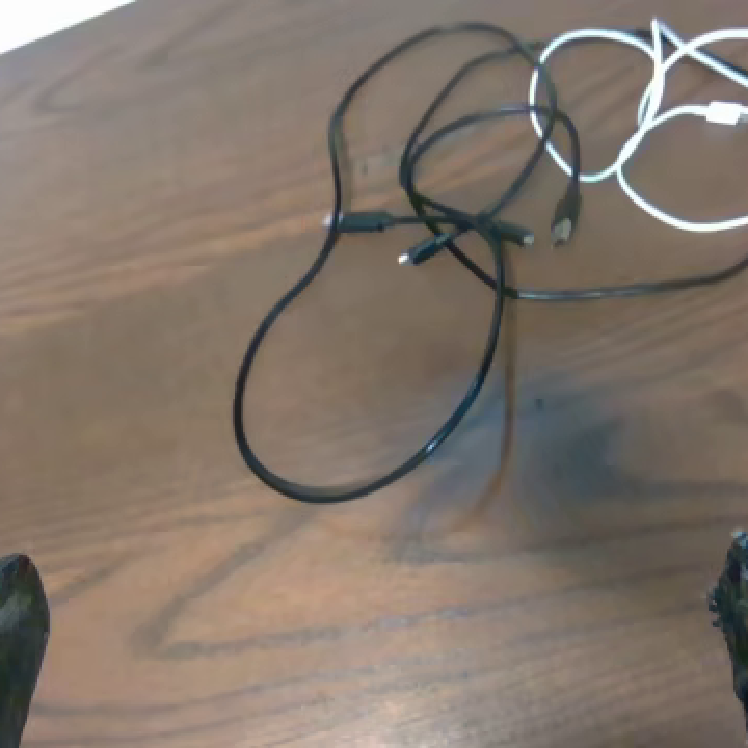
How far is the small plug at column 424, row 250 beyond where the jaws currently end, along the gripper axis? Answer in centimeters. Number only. 32.6
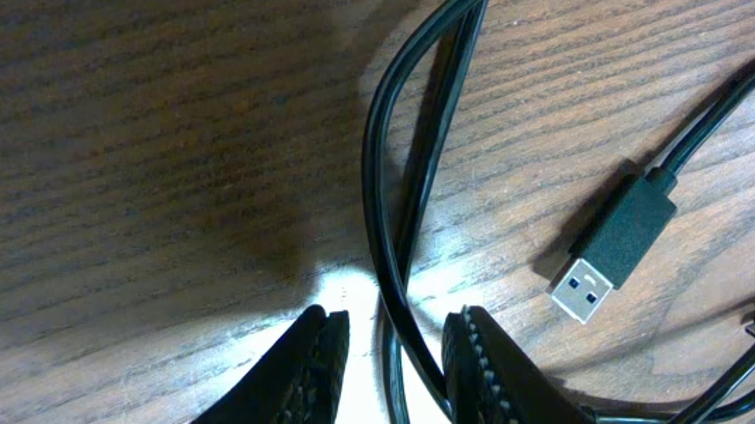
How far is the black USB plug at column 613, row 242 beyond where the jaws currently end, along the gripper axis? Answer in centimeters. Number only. 3.0
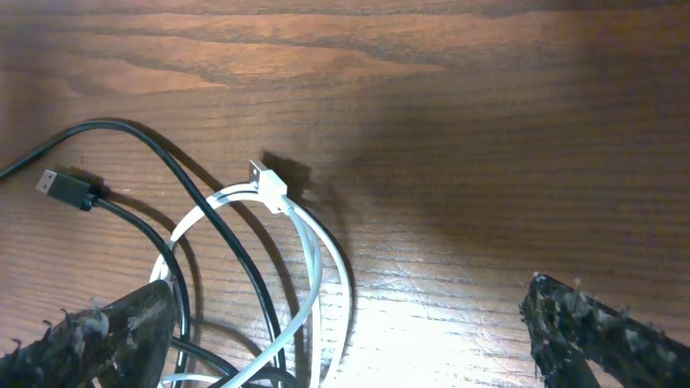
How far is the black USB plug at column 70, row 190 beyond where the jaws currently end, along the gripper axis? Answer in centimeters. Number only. 9.9
